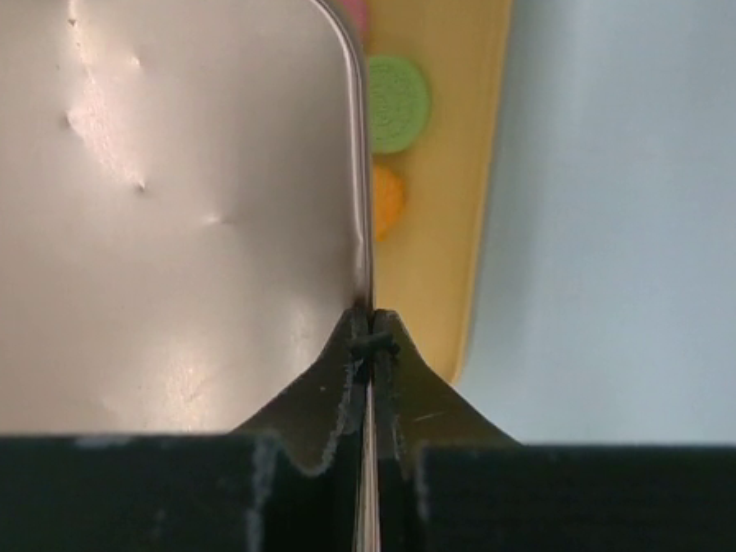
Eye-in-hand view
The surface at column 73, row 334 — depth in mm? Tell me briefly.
I'd say 159 mm.
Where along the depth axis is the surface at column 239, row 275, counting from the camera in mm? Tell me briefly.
It's 148 mm away.
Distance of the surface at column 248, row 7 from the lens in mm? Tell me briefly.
123 mm.
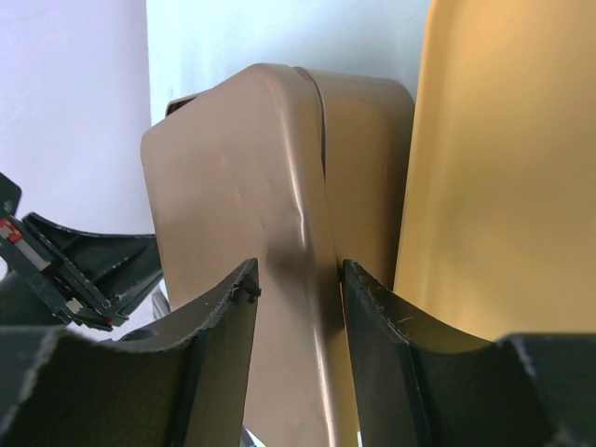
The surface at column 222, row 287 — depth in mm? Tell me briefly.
I'd say 111 mm.
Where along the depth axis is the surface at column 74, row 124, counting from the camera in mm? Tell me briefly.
It's 516 mm away.
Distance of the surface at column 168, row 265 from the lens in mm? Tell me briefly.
261 mm.
